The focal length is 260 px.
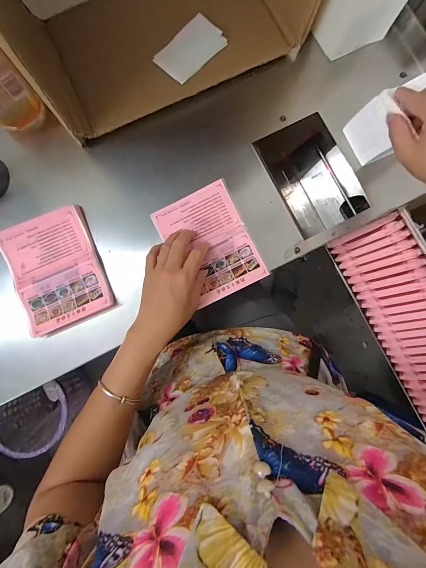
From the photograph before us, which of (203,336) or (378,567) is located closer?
(378,567)

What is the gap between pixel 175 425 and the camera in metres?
0.258

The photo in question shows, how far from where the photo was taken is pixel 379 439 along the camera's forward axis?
0.210 metres

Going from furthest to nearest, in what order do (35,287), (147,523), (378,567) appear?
(35,287), (147,523), (378,567)

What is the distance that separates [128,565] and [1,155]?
535 mm

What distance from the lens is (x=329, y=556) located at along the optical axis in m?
0.144

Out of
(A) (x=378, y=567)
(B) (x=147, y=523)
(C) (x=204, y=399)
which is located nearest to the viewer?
(A) (x=378, y=567)

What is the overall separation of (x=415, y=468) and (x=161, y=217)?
1.241 ft

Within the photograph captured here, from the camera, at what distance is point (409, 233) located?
1.446 feet

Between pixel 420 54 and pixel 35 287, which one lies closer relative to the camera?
pixel 35 287

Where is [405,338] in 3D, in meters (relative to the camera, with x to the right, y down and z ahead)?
(0.338, 0.095, 0.480)

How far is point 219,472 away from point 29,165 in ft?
1.793

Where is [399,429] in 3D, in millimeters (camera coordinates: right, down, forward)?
(152, 119, 223)

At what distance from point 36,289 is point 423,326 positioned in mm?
621

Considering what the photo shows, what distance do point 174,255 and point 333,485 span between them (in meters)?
0.276

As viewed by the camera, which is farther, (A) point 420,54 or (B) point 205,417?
(A) point 420,54

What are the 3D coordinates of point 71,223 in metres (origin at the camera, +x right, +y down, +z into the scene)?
(-0.214, -0.092, 0.390)

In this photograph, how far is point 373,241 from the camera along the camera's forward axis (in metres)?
0.471

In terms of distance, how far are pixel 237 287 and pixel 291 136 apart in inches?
13.87

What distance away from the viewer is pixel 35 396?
999 mm

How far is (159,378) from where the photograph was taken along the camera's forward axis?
0.417 m

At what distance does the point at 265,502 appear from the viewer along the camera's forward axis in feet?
0.558

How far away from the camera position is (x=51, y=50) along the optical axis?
39.9 centimetres
